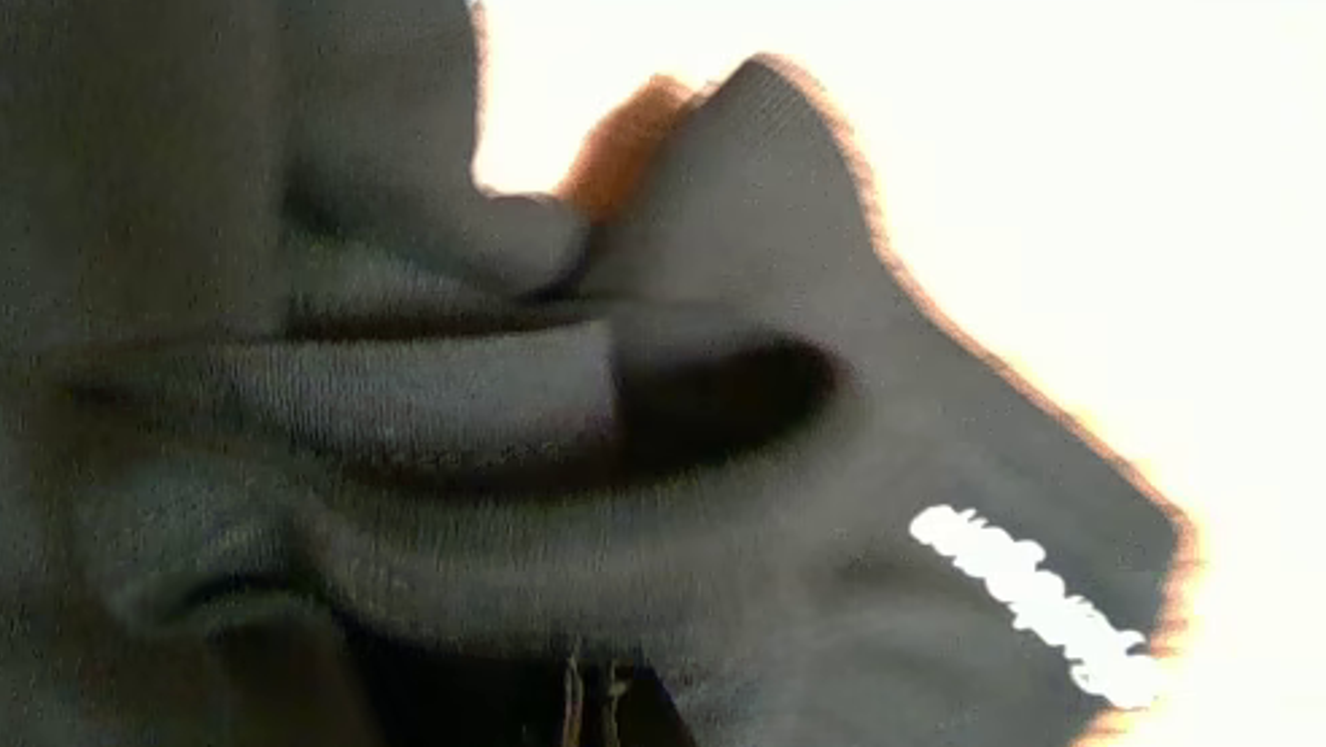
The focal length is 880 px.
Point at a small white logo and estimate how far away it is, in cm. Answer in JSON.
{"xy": [1001, 559], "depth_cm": 18.9}
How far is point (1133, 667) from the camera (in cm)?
20.7
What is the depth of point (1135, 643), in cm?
20.5
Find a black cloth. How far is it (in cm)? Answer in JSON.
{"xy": [257, 443], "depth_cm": 13.1}
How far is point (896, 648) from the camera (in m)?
0.181
